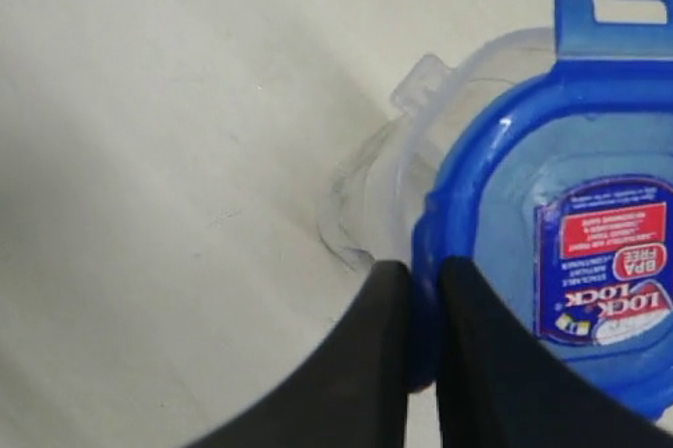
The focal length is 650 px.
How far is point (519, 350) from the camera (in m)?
0.08
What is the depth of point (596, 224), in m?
0.14
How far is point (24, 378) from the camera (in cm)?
26.8
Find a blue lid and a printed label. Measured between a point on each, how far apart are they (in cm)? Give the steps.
Blue lid: pixel (611, 194), depth ~ 13.7 cm
Printed label: pixel (608, 241), depth ~ 13.8 cm
Difference across the image ~ 1.0 cm
Depth difference = 13.8 - 13.7 = 0.1 cm
Straight-line distance = sqrt(difference across the image**2 + depth difference**2) = sqrt(1.0**2 + 0.1**2) = 1.0 cm
